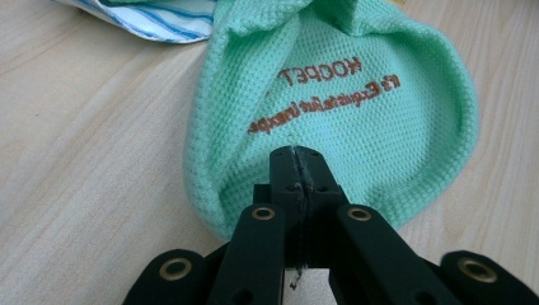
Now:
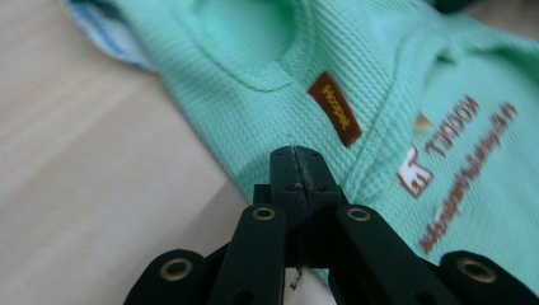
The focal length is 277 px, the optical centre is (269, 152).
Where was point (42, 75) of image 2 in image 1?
out of view
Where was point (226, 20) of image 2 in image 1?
out of view
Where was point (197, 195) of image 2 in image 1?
[61, 101]
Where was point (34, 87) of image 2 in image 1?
out of view
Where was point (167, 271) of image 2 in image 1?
on the gripper
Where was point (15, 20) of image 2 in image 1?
out of view
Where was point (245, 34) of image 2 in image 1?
out of view
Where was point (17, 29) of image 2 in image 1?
out of view
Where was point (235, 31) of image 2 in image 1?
out of view
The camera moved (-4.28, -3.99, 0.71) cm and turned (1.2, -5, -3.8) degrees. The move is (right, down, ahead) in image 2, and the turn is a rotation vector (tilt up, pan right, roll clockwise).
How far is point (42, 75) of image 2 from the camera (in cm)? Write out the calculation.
Same point in image 1: out of view, so can't triangulate
Estimated depth: about 11.8 cm
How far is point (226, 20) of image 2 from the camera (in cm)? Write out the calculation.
Same point in image 1: out of view, so can't triangulate
Estimated depth: about 12.0 cm
